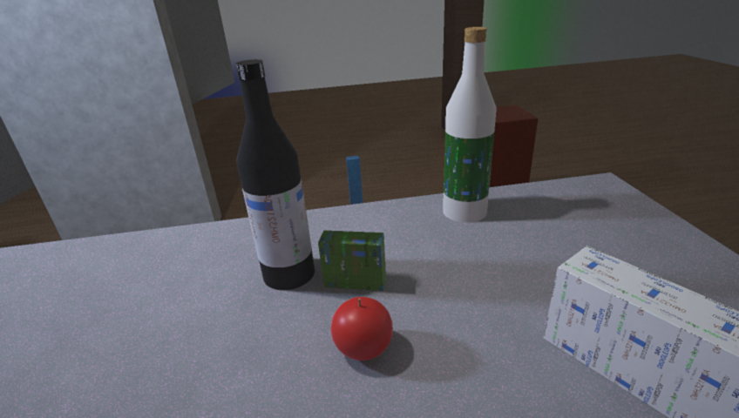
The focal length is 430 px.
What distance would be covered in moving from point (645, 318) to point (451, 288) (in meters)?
0.24

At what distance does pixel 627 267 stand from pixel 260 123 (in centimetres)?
42.8

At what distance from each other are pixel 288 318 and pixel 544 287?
0.34 metres

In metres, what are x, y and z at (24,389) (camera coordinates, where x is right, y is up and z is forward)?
(-0.384, -0.201, 0.478)

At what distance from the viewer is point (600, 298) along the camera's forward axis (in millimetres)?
419

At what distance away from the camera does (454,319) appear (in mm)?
533

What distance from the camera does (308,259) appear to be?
1.979 ft

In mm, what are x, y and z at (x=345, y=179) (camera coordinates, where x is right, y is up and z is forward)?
(-154, 188, 2763)

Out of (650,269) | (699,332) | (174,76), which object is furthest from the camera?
(174,76)

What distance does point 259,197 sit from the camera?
0.53m

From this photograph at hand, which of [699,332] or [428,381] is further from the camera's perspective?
[428,381]

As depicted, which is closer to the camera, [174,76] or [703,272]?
[703,272]

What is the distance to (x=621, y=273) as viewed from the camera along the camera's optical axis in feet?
1.42

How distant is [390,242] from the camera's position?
0.69 m

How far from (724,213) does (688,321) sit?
7.713 ft

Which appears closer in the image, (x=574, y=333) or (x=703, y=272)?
(x=574, y=333)

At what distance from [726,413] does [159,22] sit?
2.08 meters

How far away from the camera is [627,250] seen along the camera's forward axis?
24.97 inches

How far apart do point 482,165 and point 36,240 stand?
2590 mm

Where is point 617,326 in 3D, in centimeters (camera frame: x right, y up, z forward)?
(24.0, -11.4, 41.5)

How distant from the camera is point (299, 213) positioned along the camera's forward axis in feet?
1.84

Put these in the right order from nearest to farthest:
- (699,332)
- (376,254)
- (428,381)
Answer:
(699,332) → (428,381) → (376,254)

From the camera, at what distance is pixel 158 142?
2022mm
